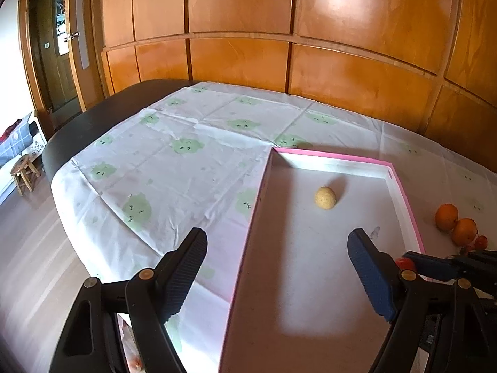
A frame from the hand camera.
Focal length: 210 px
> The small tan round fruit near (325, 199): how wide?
around 2.7 cm
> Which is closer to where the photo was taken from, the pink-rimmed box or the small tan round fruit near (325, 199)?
the pink-rimmed box
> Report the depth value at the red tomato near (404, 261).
around 15.3 cm
